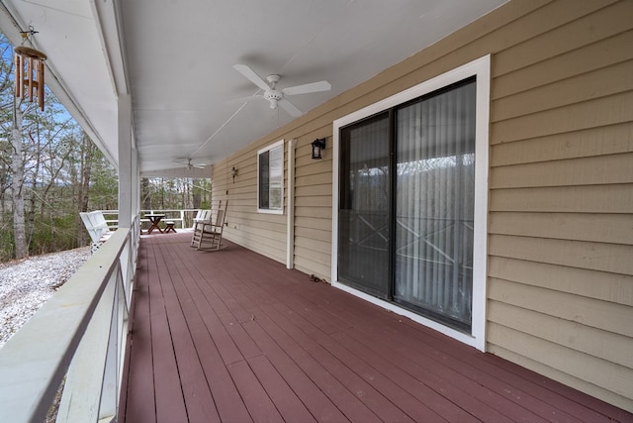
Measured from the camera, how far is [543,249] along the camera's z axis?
1.74 m

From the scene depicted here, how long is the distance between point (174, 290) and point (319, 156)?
246 centimetres

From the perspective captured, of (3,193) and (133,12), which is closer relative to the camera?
(133,12)

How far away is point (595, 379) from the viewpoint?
154 centimetres

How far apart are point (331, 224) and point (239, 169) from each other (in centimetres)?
416

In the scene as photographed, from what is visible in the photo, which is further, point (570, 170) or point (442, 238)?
point (442, 238)

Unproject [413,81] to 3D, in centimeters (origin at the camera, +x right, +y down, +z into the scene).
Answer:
(87, -116, 253)

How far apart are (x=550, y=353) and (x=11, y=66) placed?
1121 centimetres

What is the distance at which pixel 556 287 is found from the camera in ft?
5.54

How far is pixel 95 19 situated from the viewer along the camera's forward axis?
177 centimetres

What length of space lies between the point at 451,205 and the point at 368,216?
962 mm

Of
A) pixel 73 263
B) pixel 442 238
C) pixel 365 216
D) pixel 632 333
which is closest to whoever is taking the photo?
pixel 632 333

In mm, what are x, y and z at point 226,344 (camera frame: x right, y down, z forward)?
(-670, 992, 2123)

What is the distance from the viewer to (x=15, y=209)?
8.72 m

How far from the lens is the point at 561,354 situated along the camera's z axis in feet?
5.49

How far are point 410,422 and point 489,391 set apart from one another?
1.83 ft

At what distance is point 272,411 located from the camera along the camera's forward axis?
1456mm

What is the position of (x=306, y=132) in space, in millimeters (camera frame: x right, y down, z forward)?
(-151, -1152, 4133)

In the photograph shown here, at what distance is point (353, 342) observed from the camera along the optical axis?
2152mm

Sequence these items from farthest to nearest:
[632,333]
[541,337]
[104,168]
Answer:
[104,168], [541,337], [632,333]

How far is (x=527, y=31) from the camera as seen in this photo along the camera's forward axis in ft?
5.85

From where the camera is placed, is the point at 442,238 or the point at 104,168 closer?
the point at 442,238

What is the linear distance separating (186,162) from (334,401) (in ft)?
28.5
